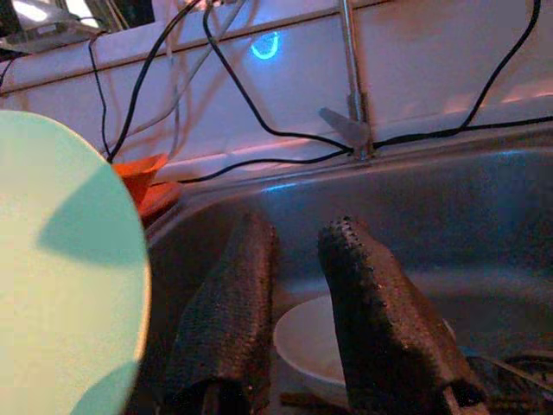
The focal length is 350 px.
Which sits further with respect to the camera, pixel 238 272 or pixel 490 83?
pixel 490 83

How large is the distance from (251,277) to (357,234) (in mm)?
28

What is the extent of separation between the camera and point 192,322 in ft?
0.21

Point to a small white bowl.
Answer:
[307,347]

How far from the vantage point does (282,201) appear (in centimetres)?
44.7

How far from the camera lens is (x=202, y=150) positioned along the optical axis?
1.824 feet

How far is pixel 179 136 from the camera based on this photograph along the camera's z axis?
1.803ft

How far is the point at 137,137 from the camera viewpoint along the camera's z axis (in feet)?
1.82

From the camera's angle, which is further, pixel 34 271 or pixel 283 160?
pixel 283 160

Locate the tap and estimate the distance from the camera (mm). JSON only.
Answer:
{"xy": [350, 79], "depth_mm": 450}

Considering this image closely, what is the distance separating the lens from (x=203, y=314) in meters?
0.06

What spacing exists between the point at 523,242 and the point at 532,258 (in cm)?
1.9

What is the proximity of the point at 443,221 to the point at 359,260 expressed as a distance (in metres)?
0.39

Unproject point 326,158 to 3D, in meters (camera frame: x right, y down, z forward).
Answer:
(0.074, -0.067, 0.505)

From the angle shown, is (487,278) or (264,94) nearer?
(487,278)

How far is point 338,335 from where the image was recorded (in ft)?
0.27

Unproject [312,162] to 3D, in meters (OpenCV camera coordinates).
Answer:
(0.054, -0.062, 0.507)

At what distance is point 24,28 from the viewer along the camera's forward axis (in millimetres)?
482

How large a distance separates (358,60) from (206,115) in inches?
9.29
